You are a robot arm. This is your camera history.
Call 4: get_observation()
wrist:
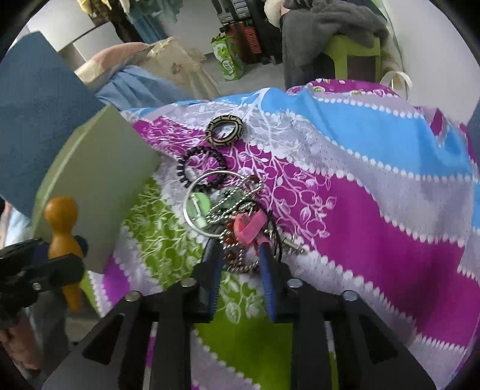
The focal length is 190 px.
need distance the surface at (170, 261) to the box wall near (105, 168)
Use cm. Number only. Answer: 12.3
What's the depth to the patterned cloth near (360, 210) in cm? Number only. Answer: 11.3
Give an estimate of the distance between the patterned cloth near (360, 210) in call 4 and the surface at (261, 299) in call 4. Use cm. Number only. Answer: 9.8
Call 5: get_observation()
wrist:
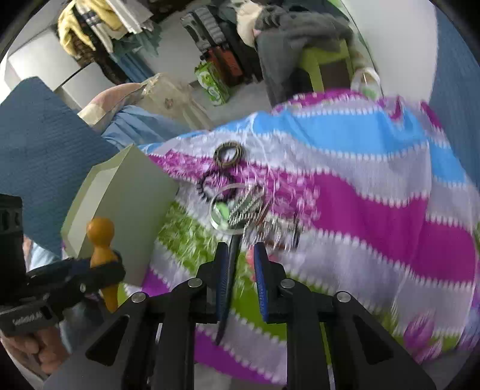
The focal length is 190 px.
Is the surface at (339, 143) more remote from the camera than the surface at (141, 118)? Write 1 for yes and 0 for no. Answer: 0
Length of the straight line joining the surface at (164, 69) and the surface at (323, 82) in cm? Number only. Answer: 220.9
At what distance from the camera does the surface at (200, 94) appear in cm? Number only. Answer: 166.6
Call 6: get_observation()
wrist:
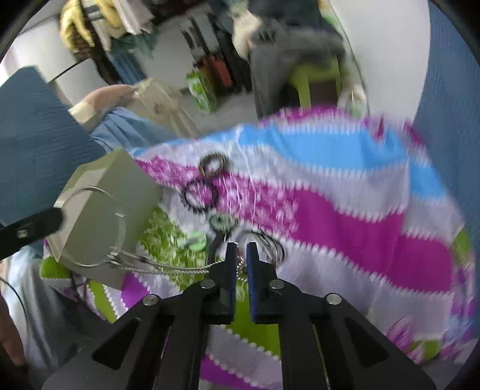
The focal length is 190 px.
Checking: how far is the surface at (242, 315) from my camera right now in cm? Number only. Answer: 15.3
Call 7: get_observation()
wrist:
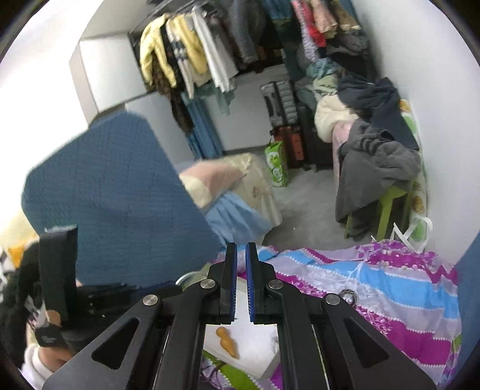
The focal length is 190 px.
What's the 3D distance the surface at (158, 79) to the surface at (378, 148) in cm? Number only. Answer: 152.5
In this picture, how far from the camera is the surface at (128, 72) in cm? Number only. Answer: 148.8
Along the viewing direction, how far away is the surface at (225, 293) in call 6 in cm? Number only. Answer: 7.5
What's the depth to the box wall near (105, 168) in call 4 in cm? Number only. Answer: 16.1
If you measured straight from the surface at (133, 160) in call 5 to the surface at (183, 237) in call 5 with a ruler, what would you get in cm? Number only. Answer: 12.4
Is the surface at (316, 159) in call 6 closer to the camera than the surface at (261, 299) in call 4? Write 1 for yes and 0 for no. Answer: 0
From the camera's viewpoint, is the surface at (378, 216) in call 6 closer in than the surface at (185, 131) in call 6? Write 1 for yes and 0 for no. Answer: 1
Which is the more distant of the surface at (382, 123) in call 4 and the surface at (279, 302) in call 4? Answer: surface at (382, 123) in call 4
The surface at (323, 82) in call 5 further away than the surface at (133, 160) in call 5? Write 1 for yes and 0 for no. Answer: 1
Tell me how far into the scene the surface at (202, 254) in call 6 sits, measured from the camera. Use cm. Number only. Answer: 20.3
